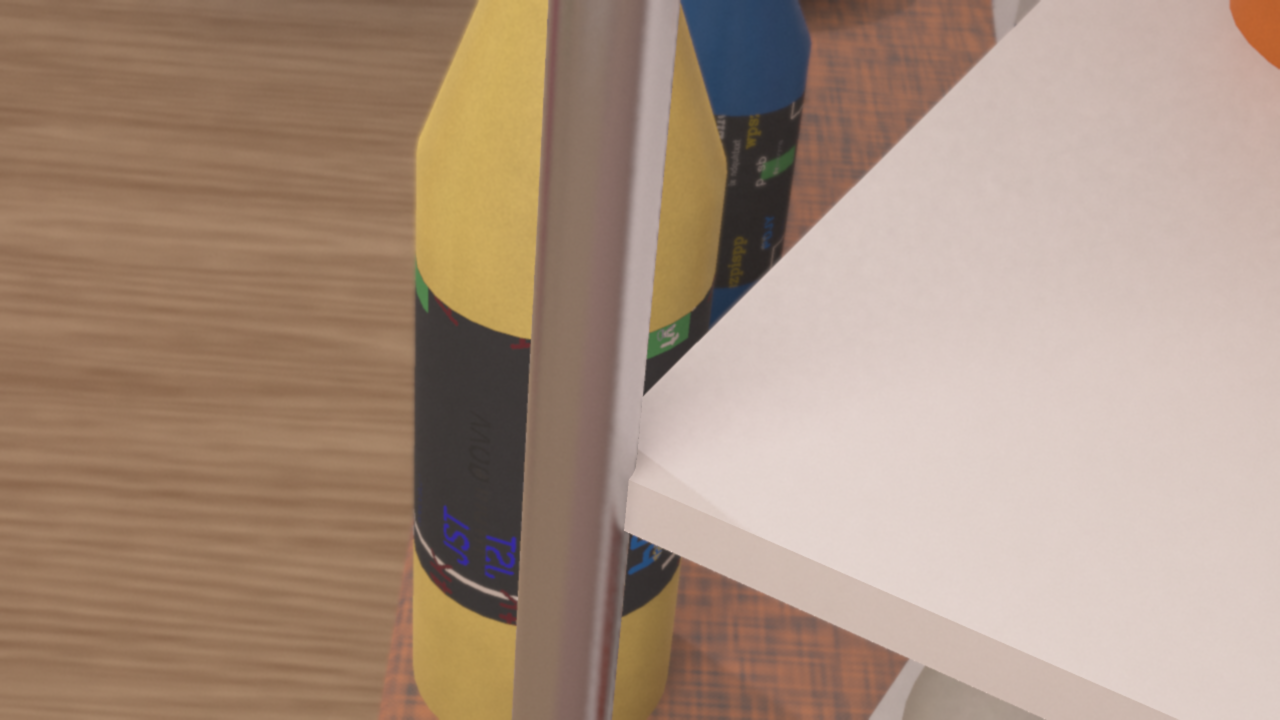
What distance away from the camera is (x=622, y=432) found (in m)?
0.224

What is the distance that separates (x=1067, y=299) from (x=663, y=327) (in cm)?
11.6

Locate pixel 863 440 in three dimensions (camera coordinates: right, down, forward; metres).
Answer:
(0.028, 0.010, 0.239)

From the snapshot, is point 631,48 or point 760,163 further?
point 760,163

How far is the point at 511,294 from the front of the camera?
359 mm

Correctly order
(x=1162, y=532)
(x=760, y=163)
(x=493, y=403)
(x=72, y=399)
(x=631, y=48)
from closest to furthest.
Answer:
(x=631, y=48)
(x=1162, y=532)
(x=493, y=403)
(x=760, y=163)
(x=72, y=399)

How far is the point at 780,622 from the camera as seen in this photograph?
1.550 feet

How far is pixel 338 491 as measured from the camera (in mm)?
1511

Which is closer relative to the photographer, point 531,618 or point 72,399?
point 531,618

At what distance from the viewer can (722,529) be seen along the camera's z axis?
226 mm

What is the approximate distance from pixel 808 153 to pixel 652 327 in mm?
299

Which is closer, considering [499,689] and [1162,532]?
[1162,532]

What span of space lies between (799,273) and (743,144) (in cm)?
26.8

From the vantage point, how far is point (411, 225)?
182.2 centimetres

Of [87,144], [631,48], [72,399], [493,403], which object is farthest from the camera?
[87,144]

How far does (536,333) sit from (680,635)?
0.849ft

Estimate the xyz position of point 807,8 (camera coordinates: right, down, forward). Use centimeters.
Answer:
(6.4, -13.5, 74.4)

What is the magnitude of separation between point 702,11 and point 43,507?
1084 millimetres

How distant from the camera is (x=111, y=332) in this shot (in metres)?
1.654

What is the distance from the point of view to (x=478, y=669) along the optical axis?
1.378 feet

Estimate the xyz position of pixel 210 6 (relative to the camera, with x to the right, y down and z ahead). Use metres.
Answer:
(-0.476, -0.392, 2.146)

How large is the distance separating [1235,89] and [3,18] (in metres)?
1.959

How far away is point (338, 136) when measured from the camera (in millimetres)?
1942
